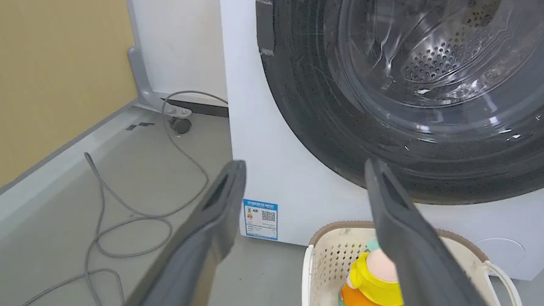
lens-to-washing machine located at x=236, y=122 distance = 50.0 cm
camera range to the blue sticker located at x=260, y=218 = 62.2 cm
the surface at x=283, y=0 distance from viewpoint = 34.4 cm
